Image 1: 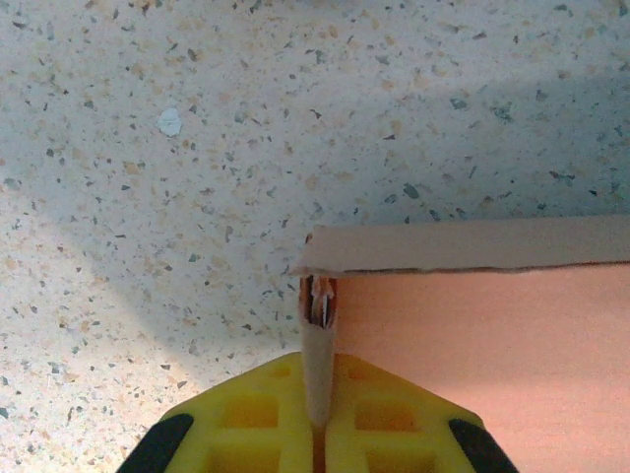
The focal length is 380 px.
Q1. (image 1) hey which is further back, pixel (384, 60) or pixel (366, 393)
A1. pixel (384, 60)

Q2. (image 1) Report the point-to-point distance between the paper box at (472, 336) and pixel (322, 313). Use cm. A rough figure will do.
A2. 6

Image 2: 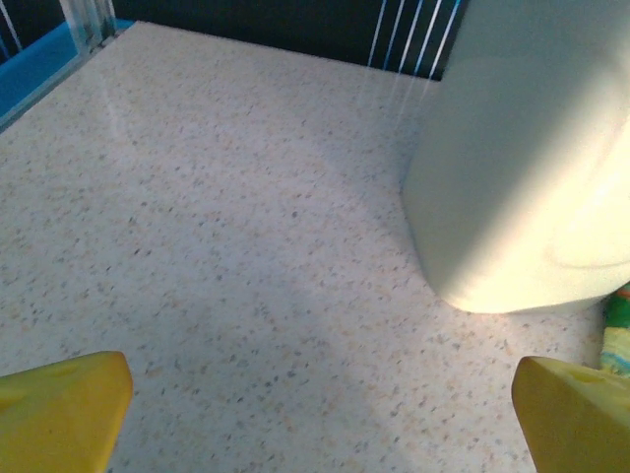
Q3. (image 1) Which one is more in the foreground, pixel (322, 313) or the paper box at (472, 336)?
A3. pixel (322, 313)

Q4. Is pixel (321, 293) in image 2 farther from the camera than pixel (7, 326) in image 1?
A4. Yes

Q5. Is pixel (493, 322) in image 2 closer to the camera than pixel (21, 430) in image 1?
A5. No

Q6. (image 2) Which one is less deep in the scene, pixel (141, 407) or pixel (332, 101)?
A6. pixel (141, 407)

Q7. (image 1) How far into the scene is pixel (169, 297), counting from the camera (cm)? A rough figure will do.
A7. 12

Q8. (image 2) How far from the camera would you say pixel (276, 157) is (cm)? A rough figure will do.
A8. 30

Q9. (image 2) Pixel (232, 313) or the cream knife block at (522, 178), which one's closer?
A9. cream knife block at (522, 178)

